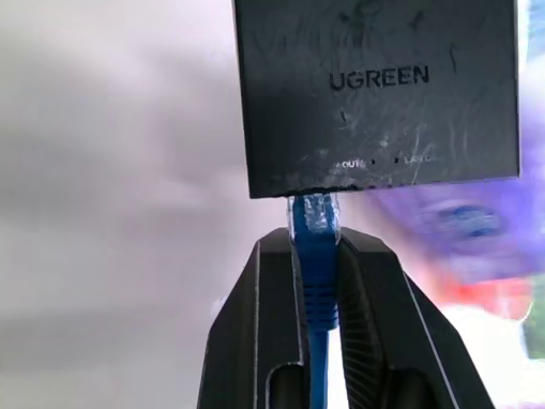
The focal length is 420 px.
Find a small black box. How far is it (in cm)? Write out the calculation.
Location: (378, 69)
Edge pixels: (241, 87), (516, 64)
Size in the image = sqrt((516 - 241)**2 + (87 - 64)**2) = 276 px
Actual size ~ 4.7 cm
Depth = focal length * actual size / size in the image = 420 * 4.7 / 276 = 7.2 cm
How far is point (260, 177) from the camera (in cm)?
7.8
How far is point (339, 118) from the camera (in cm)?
7.6
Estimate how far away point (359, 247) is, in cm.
7.9
